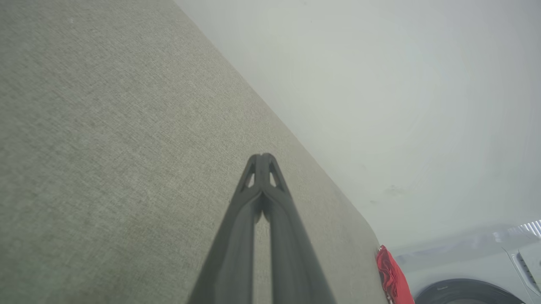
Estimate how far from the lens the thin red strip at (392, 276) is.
about 49.2 cm
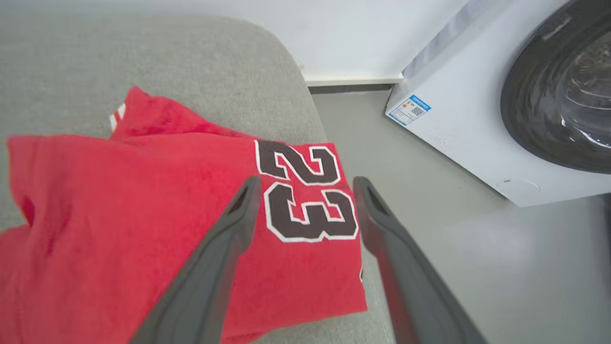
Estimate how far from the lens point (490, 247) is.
about 81.0 cm
